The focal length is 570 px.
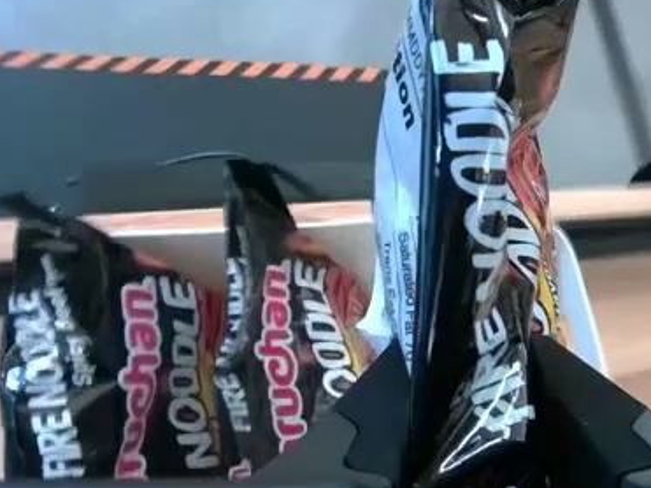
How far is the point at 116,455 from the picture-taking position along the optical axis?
16.1cm

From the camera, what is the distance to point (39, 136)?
4.023 feet

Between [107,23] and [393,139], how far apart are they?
144.3 cm

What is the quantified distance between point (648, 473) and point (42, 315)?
0.16 meters

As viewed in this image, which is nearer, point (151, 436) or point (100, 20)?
point (151, 436)

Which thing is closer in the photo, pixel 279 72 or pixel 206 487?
pixel 206 487

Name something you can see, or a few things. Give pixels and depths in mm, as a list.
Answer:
- dark Maruchan packet (462,158): 67 mm

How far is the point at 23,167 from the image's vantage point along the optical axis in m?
1.20

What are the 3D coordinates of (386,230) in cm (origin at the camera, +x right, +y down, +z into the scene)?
(0.9, -0.2, 8.1)

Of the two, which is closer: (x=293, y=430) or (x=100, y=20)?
(x=293, y=430)

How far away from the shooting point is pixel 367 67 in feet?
4.59

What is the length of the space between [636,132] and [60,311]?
159.7cm

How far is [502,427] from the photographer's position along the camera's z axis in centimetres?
6.6

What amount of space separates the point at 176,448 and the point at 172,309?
4.2 cm

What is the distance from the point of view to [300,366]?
0.18 m

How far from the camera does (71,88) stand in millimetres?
1270

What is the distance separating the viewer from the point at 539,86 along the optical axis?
0.268ft

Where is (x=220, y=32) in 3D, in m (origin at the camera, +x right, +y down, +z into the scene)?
(-0.234, -0.485, 1.387)
